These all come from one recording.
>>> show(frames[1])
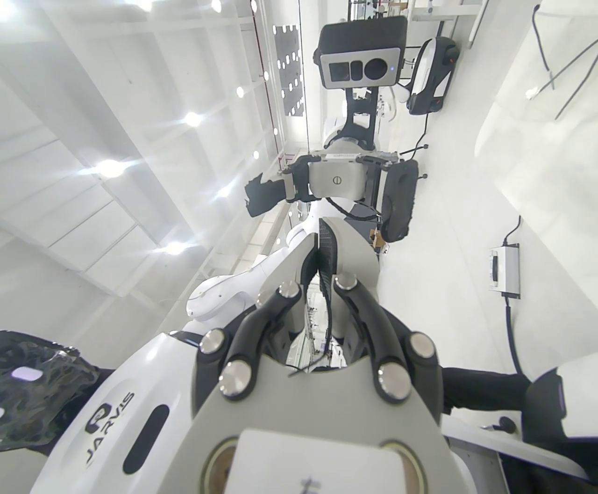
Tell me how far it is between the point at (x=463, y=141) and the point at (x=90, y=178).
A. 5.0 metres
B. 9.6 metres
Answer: A
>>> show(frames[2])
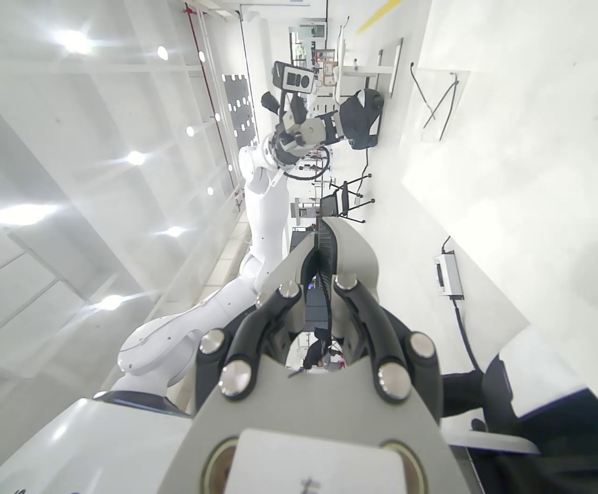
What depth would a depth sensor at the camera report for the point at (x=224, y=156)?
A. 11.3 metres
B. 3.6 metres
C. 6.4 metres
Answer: C
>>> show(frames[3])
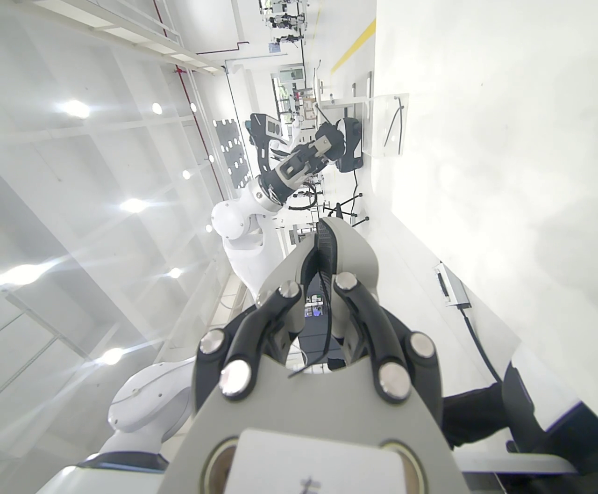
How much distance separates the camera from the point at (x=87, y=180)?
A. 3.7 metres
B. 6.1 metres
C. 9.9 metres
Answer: A
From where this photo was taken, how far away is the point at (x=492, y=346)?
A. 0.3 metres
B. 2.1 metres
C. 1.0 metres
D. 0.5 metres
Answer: C
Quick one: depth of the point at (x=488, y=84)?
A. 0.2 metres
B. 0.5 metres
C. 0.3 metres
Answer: A
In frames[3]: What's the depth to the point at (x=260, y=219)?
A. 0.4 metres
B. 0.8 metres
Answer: A
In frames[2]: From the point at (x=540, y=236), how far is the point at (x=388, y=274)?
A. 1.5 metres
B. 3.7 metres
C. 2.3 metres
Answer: C
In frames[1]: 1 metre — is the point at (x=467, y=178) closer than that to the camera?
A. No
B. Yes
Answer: A
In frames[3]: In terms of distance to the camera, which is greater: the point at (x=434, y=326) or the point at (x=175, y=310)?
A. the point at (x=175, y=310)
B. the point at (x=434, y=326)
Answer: A
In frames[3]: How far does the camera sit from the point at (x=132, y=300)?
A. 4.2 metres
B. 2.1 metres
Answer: A
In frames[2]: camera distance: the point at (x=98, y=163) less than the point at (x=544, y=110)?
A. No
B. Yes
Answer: A
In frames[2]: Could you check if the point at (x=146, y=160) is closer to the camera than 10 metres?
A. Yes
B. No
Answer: A
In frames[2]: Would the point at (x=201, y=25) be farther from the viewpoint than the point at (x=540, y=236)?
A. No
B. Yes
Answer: B
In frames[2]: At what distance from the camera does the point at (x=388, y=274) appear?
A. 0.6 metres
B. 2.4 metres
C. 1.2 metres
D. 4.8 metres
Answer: B
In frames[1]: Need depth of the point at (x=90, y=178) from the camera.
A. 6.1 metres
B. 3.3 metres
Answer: B
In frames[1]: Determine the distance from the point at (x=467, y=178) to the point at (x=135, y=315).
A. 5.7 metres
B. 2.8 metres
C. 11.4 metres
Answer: A
